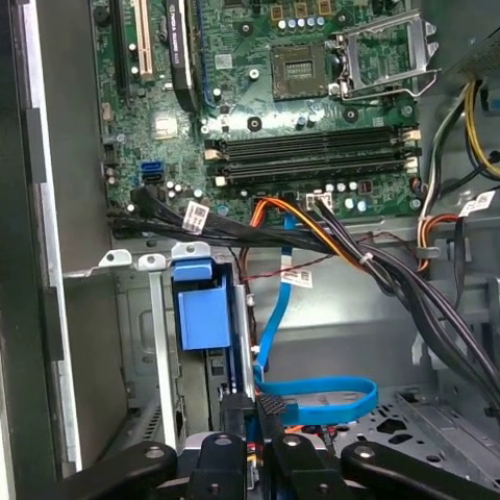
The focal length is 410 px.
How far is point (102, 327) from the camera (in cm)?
29.7
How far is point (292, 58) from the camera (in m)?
0.322
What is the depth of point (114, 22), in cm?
31.8
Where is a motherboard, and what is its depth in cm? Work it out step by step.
Pixel: (229, 108)
Opposite edges: (100, 110), (416, 110)
Span in the image = 416 - 100 = 316 px
Actual span ≈ 24.7 cm
Distance from the camera = focal length · actual span / span in the image = 410 · 24.7 / 316 = 32.0 cm
